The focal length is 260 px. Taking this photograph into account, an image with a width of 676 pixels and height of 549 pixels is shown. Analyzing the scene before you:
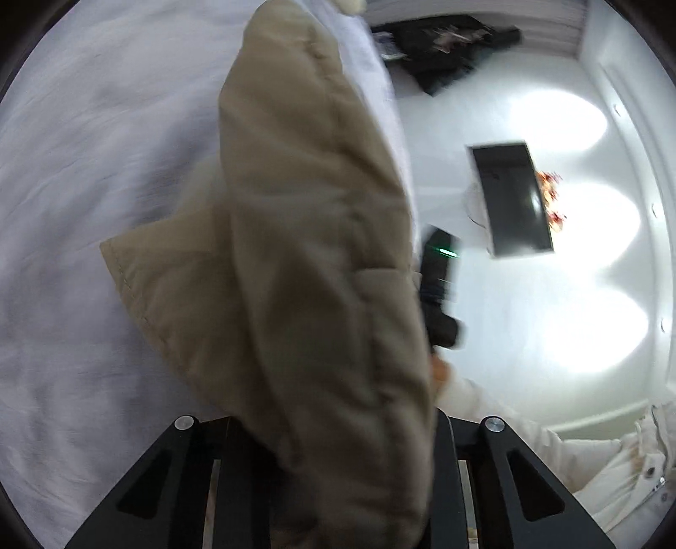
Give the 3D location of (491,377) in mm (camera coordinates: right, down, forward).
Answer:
(1006, 589, 1457)

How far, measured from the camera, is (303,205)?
7.3cm

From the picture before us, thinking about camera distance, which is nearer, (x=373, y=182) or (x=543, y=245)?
(x=373, y=182)

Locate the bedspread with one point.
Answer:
[85, 168]

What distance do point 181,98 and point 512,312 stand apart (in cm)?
175.4

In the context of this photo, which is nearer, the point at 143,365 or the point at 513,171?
the point at 143,365

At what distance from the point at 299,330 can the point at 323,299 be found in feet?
0.035

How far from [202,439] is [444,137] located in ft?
6.277

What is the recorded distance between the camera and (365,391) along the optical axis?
6.4 cm

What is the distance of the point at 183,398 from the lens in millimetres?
146

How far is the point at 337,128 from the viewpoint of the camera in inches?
2.98

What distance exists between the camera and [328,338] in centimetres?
6.8

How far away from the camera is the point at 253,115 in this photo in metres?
0.076

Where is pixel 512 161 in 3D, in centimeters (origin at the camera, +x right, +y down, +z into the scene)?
(106.1, -78.4, 121.4)

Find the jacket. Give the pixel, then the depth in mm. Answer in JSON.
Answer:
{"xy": [304, 262], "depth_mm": 69}

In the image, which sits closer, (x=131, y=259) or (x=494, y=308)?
(x=131, y=259)

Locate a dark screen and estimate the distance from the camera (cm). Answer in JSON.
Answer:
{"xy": [511, 198], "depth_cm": 125.3}

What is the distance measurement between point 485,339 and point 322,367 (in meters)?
1.715

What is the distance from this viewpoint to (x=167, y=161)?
5.09 inches

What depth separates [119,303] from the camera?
11.6 cm
